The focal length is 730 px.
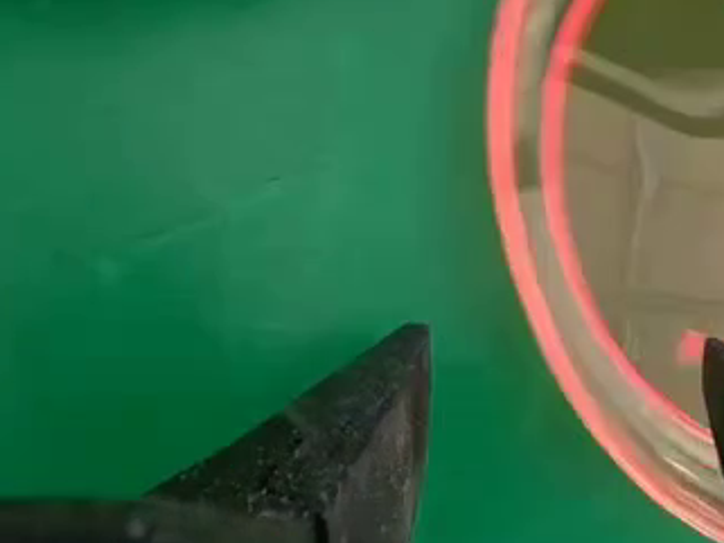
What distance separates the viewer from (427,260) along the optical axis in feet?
0.39

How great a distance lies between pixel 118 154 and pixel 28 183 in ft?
0.04

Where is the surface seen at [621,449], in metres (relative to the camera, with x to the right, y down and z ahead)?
(0.046, 0.032, 0.127)

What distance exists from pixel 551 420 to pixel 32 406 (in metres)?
0.08

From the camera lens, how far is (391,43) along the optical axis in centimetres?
12.1

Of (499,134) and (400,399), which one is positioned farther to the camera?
(499,134)

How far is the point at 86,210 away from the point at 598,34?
0.09m

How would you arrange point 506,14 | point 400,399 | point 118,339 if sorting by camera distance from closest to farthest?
point 400,399, point 118,339, point 506,14

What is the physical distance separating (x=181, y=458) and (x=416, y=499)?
0.03 m

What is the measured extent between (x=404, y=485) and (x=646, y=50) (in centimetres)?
9.7

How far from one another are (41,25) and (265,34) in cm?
3.0

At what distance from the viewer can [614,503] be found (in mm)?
126

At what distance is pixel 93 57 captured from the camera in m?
0.11

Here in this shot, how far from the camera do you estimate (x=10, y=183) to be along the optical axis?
4.10 inches

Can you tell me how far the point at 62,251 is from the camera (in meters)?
0.10

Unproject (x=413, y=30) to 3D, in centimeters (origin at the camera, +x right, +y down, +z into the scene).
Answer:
(0.9, -4.1, 12.3)

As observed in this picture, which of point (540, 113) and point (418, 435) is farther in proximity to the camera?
point (540, 113)

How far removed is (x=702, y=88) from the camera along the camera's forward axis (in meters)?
0.14

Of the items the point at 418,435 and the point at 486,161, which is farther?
the point at 486,161

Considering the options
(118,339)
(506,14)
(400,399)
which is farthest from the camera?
(506,14)

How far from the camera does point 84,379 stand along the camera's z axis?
10.5cm

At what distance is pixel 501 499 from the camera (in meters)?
0.12

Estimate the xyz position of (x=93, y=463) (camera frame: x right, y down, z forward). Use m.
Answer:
(-0.034, 0.025, 0.104)
